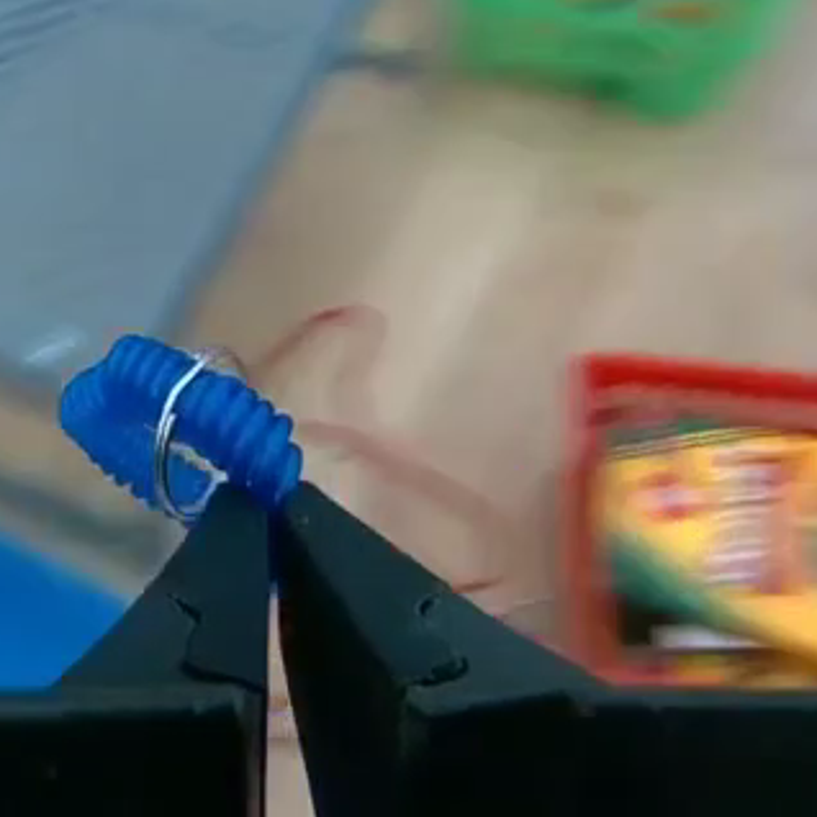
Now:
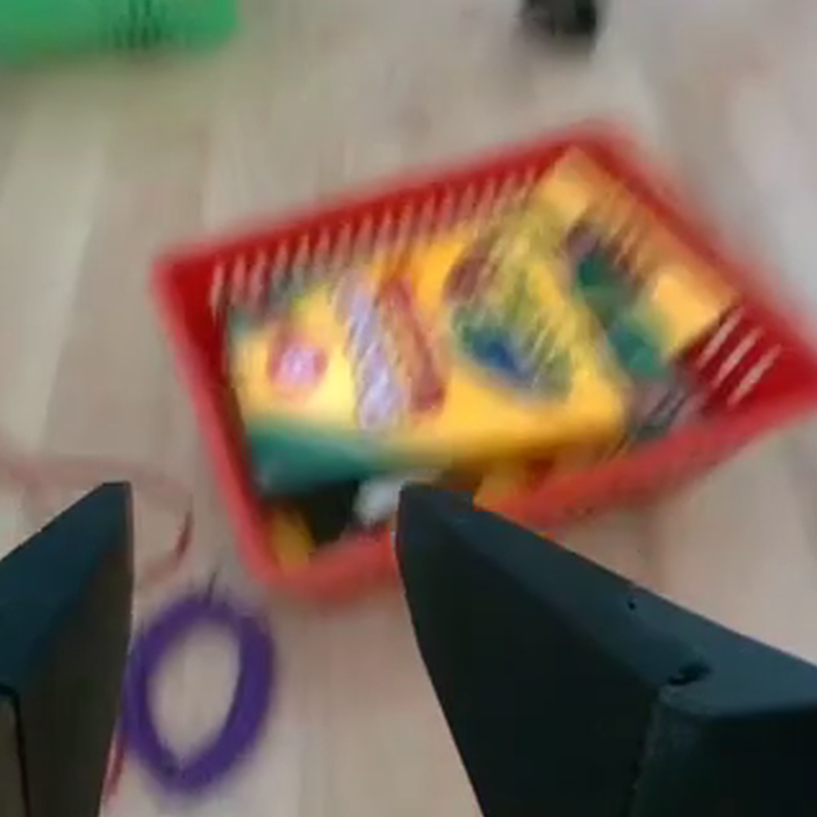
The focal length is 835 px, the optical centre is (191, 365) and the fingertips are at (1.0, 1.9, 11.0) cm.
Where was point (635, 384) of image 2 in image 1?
out of view
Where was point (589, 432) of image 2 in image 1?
out of view
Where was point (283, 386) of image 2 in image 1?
[645, 511]
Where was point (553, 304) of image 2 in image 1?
out of view
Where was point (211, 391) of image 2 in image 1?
[578, 482]
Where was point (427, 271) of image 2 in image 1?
out of view
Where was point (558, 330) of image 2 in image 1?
out of view
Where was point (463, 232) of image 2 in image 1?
out of view
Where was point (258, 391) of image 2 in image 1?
[622, 508]
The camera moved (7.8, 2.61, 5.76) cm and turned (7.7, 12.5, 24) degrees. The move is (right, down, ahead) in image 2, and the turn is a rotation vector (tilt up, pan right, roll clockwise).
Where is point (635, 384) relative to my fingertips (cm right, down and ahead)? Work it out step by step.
Match in image 1: out of view, so can't triangulate
Depth by eye ≈ 21.9 cm
Right of the camera ≈ 11.8 cm
Down from the camera ≈ 0.5 cm
Offset = (right, down, depth) - fingertips = (11.8, 0.5, 21.9) - (1.0, 1.9, 11.0) = (10.8, -1.4, 10.9) cm
Between the fingers? no
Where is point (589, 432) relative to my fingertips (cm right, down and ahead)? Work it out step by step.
Match in image 1: out of view, so can't triangulate
Depth by eye ≈ 21.0 cm
Right of the camera = (x - centre x) × depth / focal length = (589 - 191) × 21.0 / 835 = 10.0 cm
Down from the camera = (y - centre y) × depth / focal length = (432 - 365) × 21.0 / 835 = 1.7 cm
Offset = (right, down, depth) - fingertips = (10.0, 1.7, 21.0) - (1.0, 1.9, 11.0) = (9.0, -0.2, 10.0) cm
Between the fingers? no
